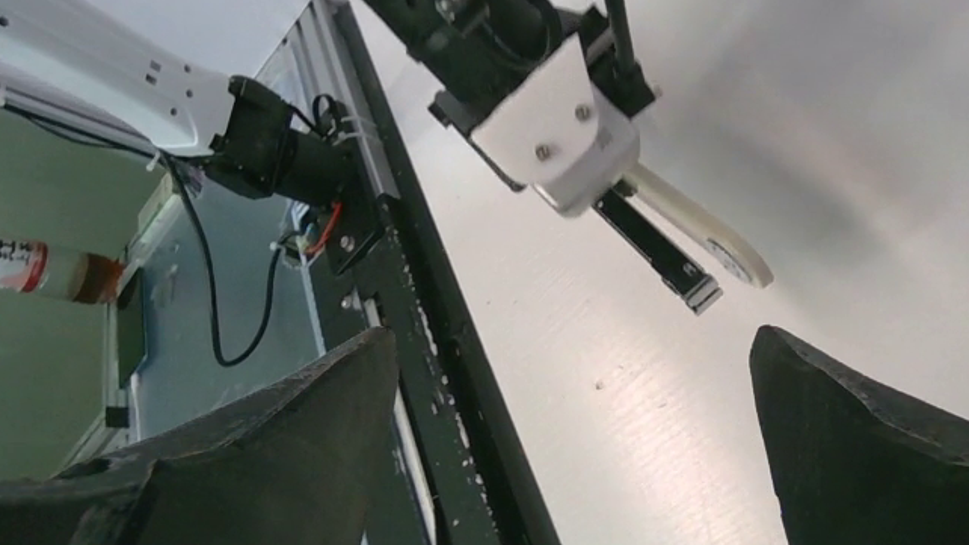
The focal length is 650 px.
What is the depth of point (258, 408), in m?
0.096
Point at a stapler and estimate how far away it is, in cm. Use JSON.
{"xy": [649, 236], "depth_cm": 32.5}
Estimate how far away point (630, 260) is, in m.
0.409
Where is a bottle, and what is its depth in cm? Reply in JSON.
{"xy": [11, 263], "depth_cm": 86.7}
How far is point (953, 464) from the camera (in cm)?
7.4
